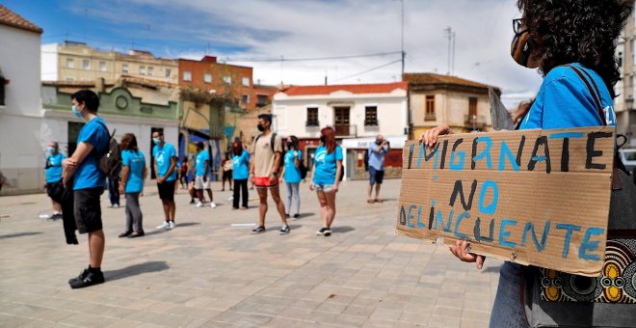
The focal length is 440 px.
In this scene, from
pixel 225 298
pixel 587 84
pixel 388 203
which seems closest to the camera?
pixel 587 84

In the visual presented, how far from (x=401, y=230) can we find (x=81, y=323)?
287 cm

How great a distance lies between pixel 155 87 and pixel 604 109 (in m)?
29.7

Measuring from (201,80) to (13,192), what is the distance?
1579 inches

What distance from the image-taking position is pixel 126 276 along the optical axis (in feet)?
16.1

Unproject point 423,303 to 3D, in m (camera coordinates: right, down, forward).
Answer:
(0.93, 1.23, 3.89)

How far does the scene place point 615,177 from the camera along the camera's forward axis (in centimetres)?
138

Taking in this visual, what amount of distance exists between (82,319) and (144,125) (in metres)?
23.0

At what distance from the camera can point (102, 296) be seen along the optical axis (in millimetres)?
4191

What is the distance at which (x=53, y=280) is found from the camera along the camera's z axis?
15.7 feet

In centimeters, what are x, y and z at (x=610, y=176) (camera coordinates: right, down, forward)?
(85, 4, 128)

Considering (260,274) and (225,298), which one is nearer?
(225,298)

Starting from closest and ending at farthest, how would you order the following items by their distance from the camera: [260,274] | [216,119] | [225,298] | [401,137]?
[225,298] < [260,274] < [216,119] < [401,137]

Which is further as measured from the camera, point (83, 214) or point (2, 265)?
point (2, 265)

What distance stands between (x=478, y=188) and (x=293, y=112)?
4036 cm

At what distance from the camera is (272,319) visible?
3514mm

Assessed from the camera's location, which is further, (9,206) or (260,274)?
(9,206)

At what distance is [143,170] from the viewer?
791 cm

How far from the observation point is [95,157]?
4.58m

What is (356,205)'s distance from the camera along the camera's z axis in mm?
12328

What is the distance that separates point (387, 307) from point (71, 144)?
70.8 ft

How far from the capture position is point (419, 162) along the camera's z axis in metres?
1.96

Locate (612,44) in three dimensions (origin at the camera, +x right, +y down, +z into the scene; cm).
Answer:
(100, -41, 150)
